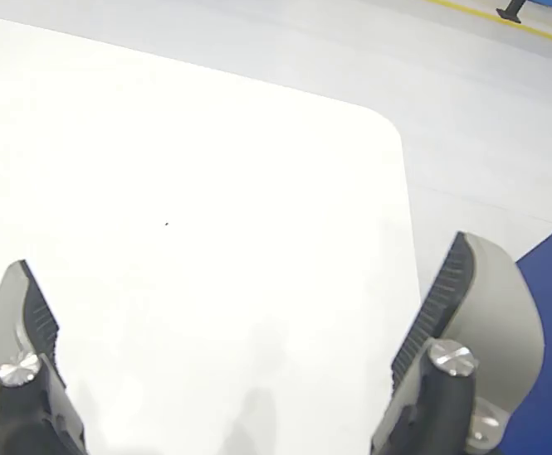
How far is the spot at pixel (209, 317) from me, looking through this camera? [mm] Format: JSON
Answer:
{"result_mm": 304}
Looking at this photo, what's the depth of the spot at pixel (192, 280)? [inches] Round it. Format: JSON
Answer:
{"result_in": 13}
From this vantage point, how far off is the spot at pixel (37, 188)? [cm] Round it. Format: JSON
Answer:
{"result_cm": 33}
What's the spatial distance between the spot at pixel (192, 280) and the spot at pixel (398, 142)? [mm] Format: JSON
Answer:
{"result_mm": 328}
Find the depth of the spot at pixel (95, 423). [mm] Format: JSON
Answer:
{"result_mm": 235}
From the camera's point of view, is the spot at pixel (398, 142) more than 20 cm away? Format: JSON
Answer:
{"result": true}
